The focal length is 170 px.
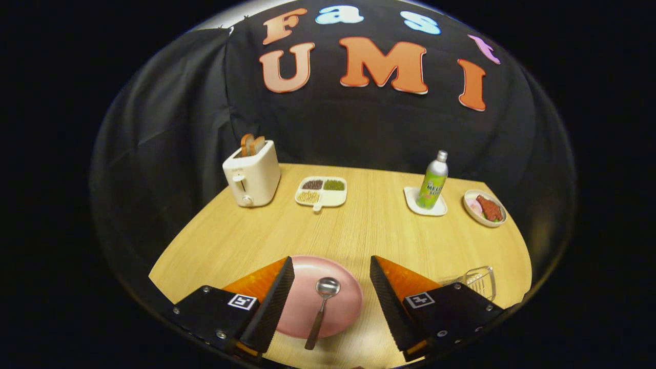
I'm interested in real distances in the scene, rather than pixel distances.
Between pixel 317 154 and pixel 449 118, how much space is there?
65.1cm

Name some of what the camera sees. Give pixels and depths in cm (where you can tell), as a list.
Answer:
- cream toaster (252, 177): 41.8 cm
- spoon (321, 307): 22.2 cm
- green bottle (433, 182): 40.0 cm
- pink plate (342, 302): 23.2 cm
- wire cutlery holder (480, 281)

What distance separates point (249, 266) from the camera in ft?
0.992

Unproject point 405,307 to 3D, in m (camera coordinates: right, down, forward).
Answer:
(0.039, 0.071, 0.062)

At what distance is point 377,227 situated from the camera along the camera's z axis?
0.411m

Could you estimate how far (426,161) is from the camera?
666 millimetres

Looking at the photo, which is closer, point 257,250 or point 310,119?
point 257,250

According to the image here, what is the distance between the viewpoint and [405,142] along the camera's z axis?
2.113ft

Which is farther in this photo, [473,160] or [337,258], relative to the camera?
[473,160]

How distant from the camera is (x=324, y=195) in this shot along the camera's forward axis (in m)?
0.523

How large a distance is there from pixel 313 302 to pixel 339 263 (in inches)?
4.42

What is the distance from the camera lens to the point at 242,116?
0.744 meters

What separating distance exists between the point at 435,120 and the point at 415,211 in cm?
45.5

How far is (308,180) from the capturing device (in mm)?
613

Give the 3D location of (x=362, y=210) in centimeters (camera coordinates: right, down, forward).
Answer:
(8.6, 6.4, 47.3)

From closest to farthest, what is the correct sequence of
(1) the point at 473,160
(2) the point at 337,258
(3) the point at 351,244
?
(2) the point at 337,258 → (3) the point at 351,244 → (1) the point at 473,160

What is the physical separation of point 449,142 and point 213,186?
1.283 m

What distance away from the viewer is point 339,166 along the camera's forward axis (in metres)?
0.807
